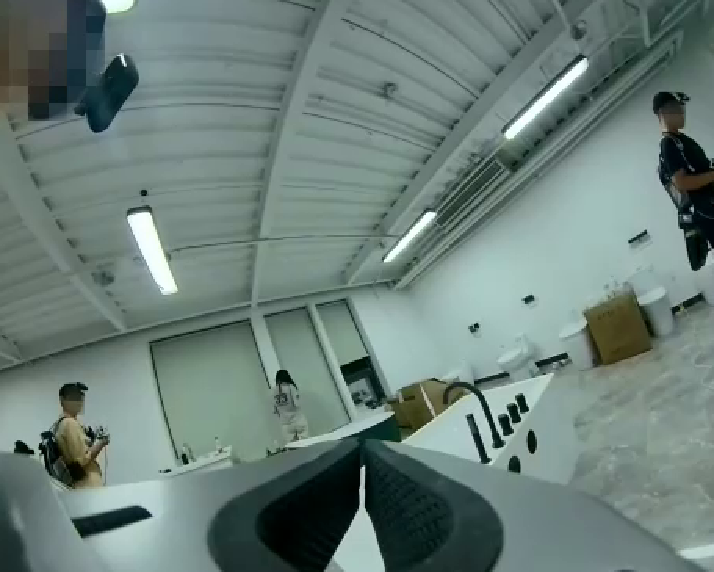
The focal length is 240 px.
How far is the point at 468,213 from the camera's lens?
11.294 feet

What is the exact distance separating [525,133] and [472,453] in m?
3.781

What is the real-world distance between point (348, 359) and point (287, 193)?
2926 millimetres

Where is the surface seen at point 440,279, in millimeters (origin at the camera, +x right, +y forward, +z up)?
(1673, 4578, 147)

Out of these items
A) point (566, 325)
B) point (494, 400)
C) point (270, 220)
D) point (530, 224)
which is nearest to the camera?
point (494, 400)

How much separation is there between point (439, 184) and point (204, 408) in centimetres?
450.2

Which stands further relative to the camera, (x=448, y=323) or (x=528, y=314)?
(x=448, y=323)

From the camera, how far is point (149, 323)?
8.637 feet

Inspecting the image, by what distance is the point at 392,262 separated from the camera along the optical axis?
470.0cm

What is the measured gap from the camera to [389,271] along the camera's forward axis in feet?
16.231

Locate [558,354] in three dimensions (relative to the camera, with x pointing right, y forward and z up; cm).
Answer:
(306.2, 280.6, -95.5)

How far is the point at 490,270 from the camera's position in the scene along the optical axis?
368.6 cm

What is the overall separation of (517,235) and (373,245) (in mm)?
2256

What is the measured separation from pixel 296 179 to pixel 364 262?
1918mm

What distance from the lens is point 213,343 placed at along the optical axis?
320.8cm

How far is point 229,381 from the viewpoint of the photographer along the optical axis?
303.4 cm

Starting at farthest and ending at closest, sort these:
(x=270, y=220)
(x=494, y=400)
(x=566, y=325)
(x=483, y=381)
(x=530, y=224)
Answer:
(x=483, y=381)
(x=530, y=224)
(x=566, y=325)
(x=270, y=220)
(x=494, y=400)

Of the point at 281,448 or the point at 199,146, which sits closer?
the point at 199,146

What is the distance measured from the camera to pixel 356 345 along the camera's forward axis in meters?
4.293

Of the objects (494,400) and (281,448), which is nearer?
(494,400)

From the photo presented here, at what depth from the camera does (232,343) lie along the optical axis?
10.941ft

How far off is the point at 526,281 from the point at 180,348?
17.540ft

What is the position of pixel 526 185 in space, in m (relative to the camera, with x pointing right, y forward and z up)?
(2.478, 2.962, 1.554)
